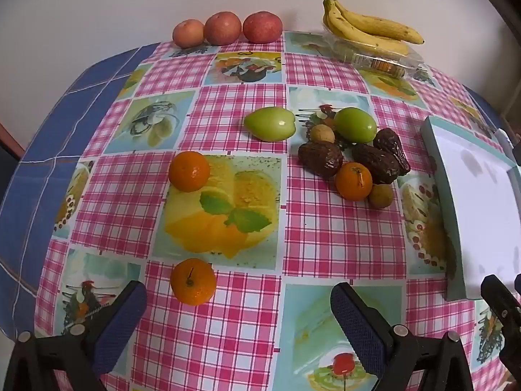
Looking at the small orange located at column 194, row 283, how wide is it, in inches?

Approx. 1.4 in

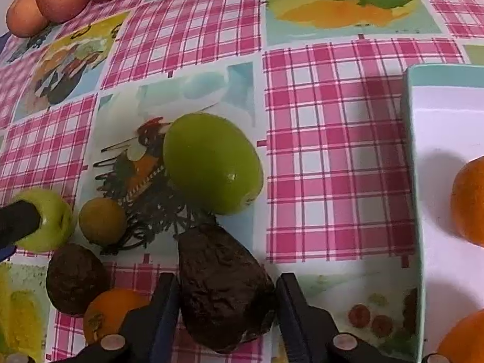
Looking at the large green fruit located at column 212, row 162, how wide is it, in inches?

Approx. 1.9 in

